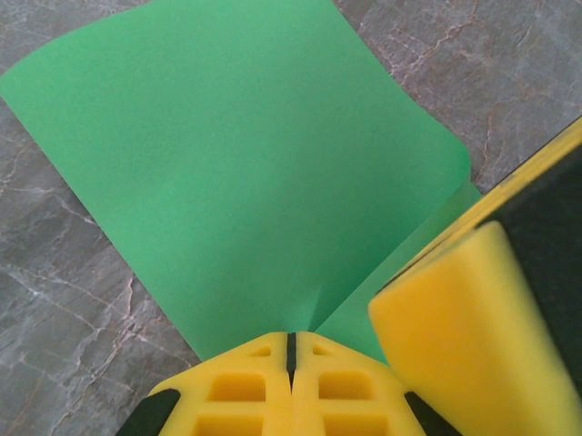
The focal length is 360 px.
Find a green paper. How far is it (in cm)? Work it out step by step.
Position in the image: (235, 140)
Opposite edges: (110, 238), (365, 46)
Span in the image = sqrt((365 - 110)**2 + (238 - 46)**2) = 319 px
Actual span ~ 9.4 cm
Depth = focal length * actual span / span in the image = 360 * 9.4 / 319 = 10.6 cm
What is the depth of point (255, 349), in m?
0.081
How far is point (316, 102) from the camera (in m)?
0.106
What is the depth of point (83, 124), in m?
0.095
